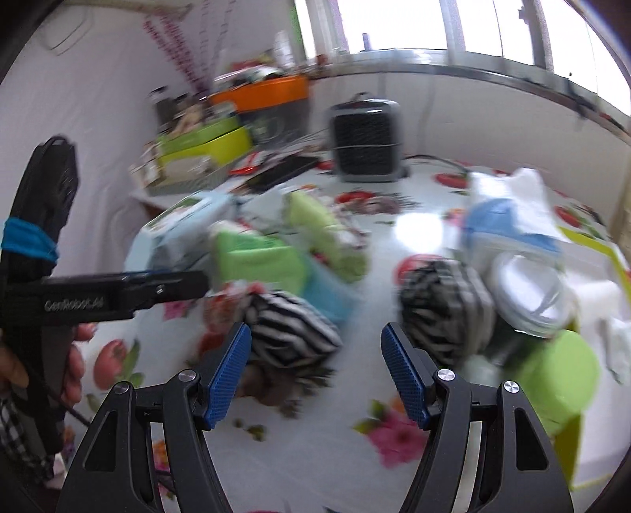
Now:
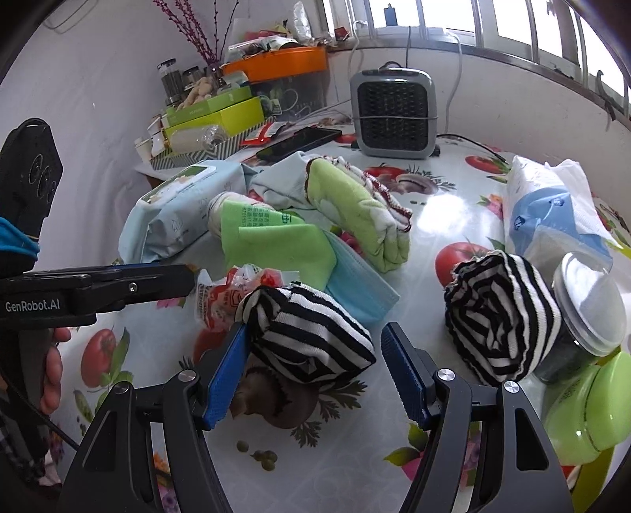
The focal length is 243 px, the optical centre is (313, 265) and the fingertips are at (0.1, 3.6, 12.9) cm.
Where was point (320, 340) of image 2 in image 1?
[296, 331]
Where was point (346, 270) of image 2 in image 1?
[318, 281]
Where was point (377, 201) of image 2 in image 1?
[338, 226]
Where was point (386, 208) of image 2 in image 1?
[347, 231]
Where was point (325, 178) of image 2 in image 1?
[301, 208]
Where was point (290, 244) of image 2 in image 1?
[273, 262]
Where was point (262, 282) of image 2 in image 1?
[253, 291]
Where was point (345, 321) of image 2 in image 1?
[315, 316]
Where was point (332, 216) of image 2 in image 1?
[308, 239]
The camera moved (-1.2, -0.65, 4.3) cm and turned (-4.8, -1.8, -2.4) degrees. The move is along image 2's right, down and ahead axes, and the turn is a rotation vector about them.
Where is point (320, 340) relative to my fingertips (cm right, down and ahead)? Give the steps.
Match in image 1: (296, 331)
Lens distortion: small
Corrected for the turn = (296, 331) rotated by (4.8, 1.8, 2.4) degrees = (302, 309)
Shift in y = 309 - 340 = -31 px
Pixels from centre = 309 - 265 = 44 px
Depth = (focal length * move down - pixels from centre * move ahead) / shift = (243 * (-0.65) - 44 * 4.3) / (-31) = (-157.95 - 189.2) / (-31) = -347.15 / (-31) = 11.2 cm
Right of the camera = (x - centre x) * depth / focal length = (320 - 313) * 11.2 / 243 = 0.3 cm
Down from the camera = (y - centre y) * depth / focal length = (340 - 265) * 11.2 / 243 = 3.5 cm
From the fingertips = (right, down, depth) - fingertips = (0.3, 3.5, 11.2) - (0.1, 3.6, 12.9) = (0.2, -0.1, -1.7) cm
Between the fingers? yes
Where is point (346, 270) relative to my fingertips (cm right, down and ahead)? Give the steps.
Match in image 1: (318, 281)
Lens distortion: small
Corrected for the turn = (318, 281) rotated by (4.8, 1.8, 2.4) degrees = (325, 261)
Shift in x = 325 - 346 = -21 px
Pixels from centre = 325 - 313 = 12 px
Depth = (focal length * move right - pixels from centre * move ahead) / shift = (243 * (-1.2) - 12 * 4.3) / (-21) = (-291.6 - 51.6) / (-21) = -343.2 / (-21) = 16.3 cm
Right of the camera = (x - centre x) * depth / focal length = (346 - 313) * 16.3 / 243 = 2.2 cm
Down from the camera = (y - centre y) * depth / focal length = (270 - 265) * 16.3 / 243 = 0.3 cm
From the fingertips = (right, down, depth) - fingertips = (2.2, 0.3, 16.3) - (0.1, 3.6, 12.9) = (2.1, -3.3, 3.4) cm
Between the fingers? no
